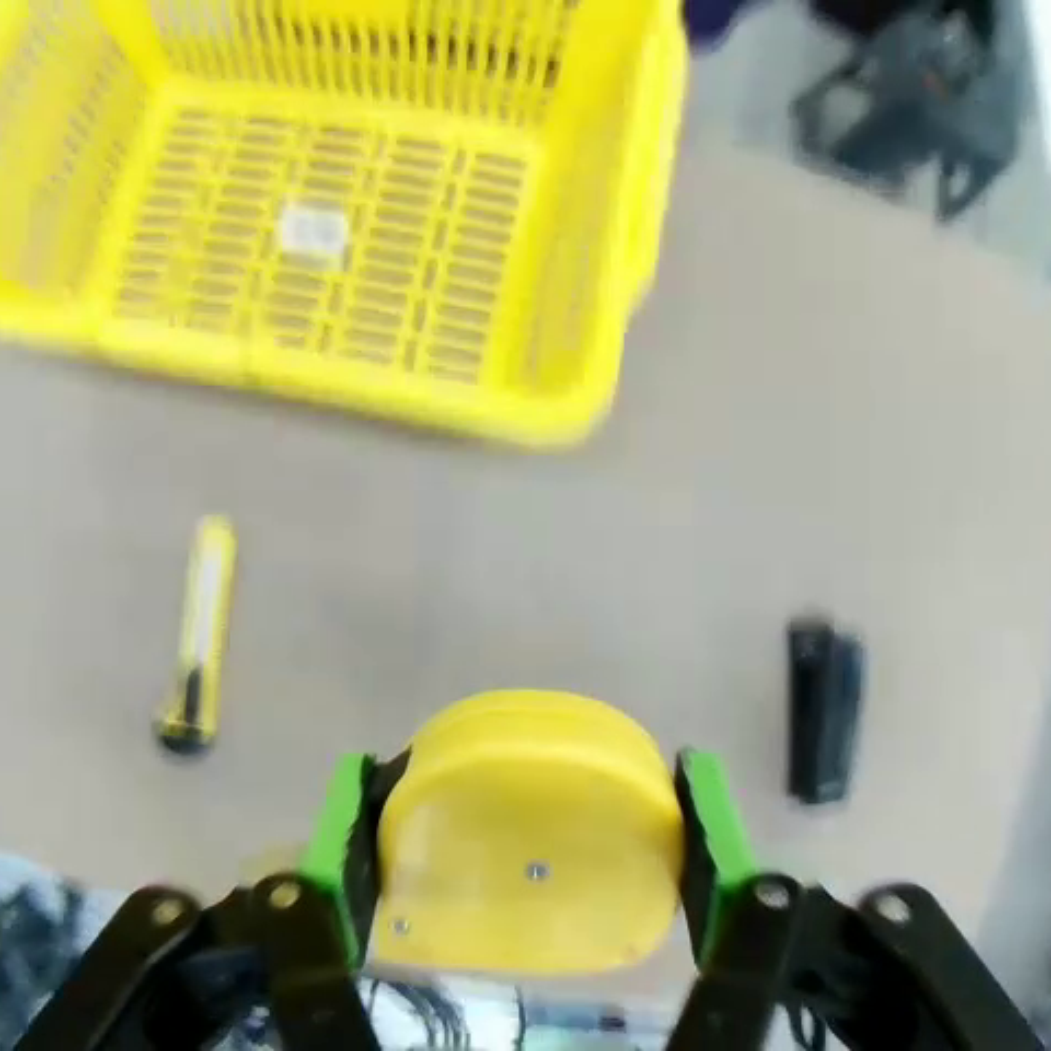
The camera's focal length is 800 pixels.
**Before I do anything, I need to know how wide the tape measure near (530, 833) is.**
0.049 m

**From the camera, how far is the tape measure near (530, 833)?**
0.122 m

